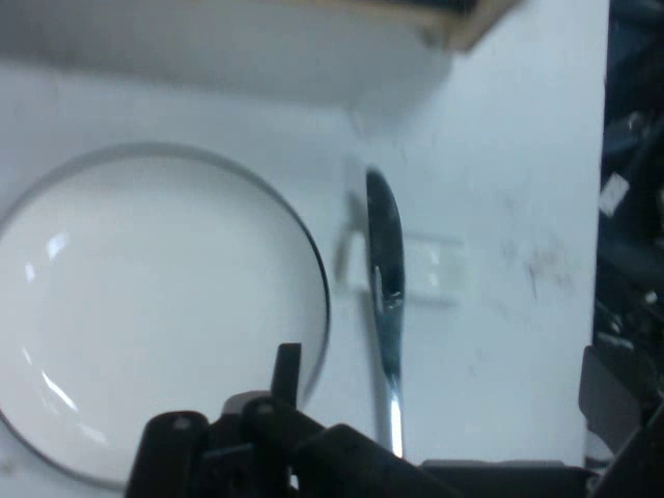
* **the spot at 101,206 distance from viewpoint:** 33.8 centimeters
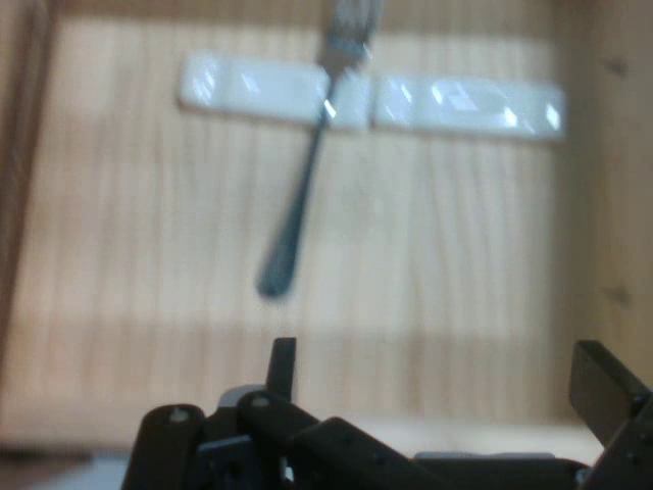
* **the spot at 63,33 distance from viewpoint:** 38.7 centimeters
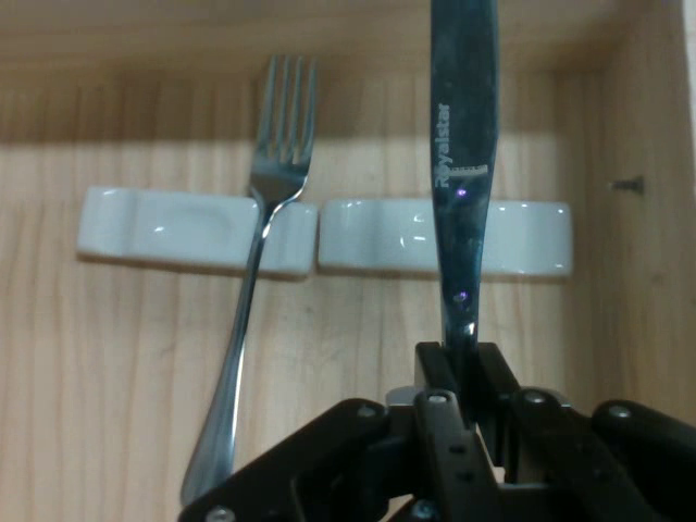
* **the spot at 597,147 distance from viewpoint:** 31.1 centimeters
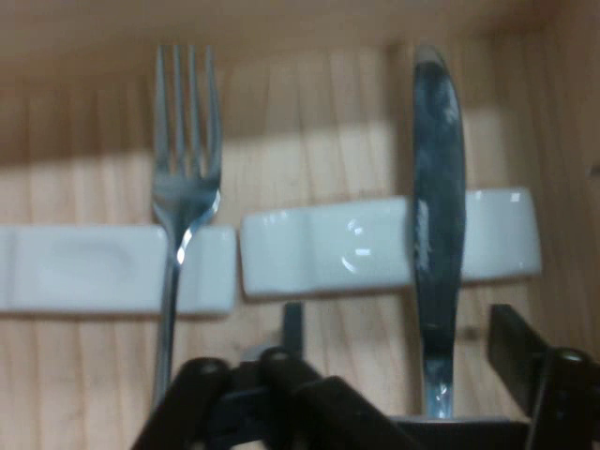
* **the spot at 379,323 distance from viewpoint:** 22.5 centimeters
